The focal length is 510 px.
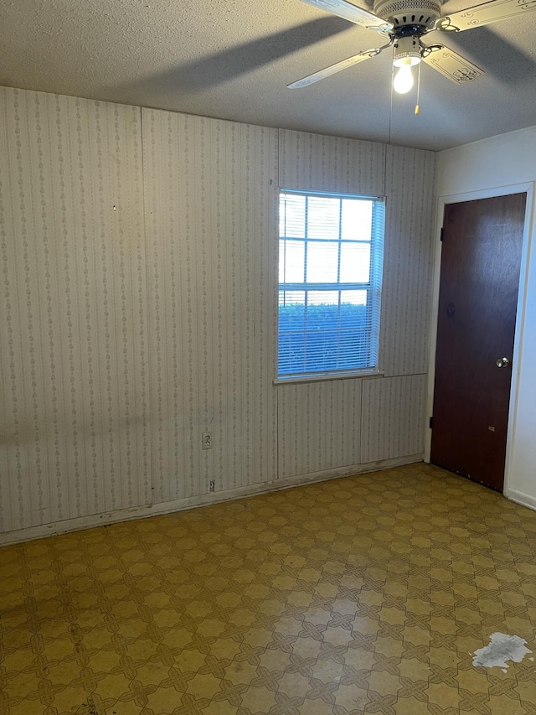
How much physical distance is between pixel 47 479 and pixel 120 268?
1.32 metres

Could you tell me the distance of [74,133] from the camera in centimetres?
287

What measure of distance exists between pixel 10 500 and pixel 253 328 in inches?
71.8

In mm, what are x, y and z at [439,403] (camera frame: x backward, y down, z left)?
(-4219, 380, -1412)

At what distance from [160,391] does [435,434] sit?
2.35 metres

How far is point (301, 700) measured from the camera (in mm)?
1880

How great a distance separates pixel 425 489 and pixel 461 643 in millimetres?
1683

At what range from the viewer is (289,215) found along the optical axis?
3598mm

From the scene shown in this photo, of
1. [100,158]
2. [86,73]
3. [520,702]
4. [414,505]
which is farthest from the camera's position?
[414,505]

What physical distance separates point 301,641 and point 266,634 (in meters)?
0.16

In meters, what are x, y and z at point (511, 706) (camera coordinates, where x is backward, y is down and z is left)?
(-1.86, 1.26, -0.88)

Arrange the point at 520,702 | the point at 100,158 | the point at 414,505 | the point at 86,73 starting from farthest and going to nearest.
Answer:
the point at 414,505 > the point at 100,158 > the point at 86,73 > the point at 520,702

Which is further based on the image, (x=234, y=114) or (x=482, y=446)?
(x=482, y=446)

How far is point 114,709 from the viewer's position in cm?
184

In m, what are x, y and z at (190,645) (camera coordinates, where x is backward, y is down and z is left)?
(-2.16, 1.21, 0.33)

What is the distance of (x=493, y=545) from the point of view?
118 inches

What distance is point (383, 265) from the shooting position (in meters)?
3.96

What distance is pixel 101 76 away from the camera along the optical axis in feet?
8.29

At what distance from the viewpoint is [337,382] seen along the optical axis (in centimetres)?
393

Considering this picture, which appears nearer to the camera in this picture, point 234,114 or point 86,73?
point 86,73

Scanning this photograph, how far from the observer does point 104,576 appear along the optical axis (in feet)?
8.73

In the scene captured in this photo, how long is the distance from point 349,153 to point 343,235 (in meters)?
0.58
